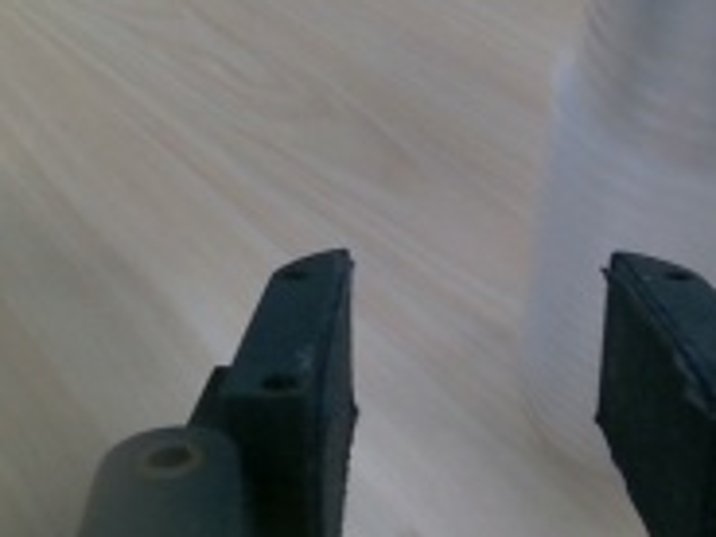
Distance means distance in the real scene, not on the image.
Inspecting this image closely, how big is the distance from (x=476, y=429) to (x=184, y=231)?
129mm

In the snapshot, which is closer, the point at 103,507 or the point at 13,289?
the point at 103,507

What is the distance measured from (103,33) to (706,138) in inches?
13.10

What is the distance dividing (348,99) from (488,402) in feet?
0.56

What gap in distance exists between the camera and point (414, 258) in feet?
0.93

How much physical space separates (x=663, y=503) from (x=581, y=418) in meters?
0.13

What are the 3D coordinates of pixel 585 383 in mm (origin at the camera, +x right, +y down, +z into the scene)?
(56, 28, 202)

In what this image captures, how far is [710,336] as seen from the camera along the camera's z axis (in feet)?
0.27

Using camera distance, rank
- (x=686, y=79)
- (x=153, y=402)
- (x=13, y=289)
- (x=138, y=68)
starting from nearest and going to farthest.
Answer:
(x=686, y=79)
(x=153, y=402)
(x=13, y=289)
(x=138, y=68)

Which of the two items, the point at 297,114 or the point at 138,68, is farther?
the point at 138,68

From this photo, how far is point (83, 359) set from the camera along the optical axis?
0.25 metres

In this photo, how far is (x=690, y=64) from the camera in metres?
0.15

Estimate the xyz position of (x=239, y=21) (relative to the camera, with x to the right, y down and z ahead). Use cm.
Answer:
(-5.8, -12.2, 42.0)

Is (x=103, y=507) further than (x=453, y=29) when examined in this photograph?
No

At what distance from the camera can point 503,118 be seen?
13.61 inches

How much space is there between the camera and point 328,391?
0.08m

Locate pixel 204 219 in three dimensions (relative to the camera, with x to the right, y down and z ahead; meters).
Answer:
(-0.054, -0.017, 0.302)

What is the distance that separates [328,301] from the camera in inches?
3.60

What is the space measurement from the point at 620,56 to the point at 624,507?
112 millimetres

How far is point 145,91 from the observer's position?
371mm

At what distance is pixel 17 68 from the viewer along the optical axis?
0.39 m

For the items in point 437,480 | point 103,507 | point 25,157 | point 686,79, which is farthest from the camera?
point 25,157

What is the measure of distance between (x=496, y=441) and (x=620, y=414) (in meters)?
0.13
